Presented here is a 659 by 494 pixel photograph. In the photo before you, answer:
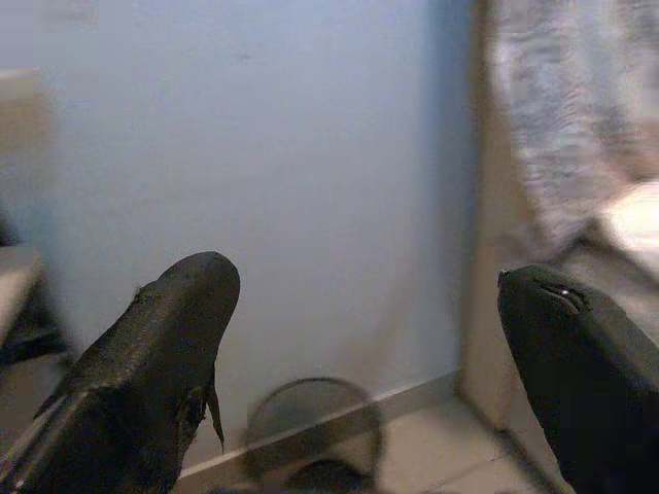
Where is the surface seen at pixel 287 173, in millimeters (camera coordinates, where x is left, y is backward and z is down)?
(74, -673, -117)

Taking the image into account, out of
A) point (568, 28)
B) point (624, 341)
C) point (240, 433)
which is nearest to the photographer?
point (624, 341)

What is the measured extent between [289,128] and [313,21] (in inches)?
6.01

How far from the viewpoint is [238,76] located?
589mm

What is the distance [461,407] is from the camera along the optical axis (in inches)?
37.50

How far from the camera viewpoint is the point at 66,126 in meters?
0.537

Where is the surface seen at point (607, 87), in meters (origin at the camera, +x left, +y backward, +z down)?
(-0.390, -0.595, -0.226)

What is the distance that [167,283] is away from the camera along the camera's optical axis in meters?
0.081

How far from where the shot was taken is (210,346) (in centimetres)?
8.4

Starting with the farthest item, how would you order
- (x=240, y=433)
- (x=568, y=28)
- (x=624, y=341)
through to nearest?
(x=240, y=433) > (x=568, y=28) > (x=624, y=341)

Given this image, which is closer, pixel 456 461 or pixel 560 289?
pixel 560 289

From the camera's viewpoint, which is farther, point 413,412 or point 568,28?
point 413,412

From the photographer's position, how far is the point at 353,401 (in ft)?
2.934

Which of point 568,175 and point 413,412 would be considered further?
point 413,412

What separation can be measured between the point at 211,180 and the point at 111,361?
1.989 feet

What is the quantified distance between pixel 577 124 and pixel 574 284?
1.937 ft

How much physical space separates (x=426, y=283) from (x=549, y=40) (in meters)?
0.477

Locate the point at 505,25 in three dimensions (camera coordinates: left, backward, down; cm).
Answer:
(-23.1, -56.2, -29.9)

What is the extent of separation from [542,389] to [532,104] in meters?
0.578

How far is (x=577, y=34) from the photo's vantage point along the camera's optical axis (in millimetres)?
558

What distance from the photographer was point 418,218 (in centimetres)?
80.8

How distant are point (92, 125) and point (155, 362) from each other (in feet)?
1.942

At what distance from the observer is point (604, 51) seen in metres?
0.577
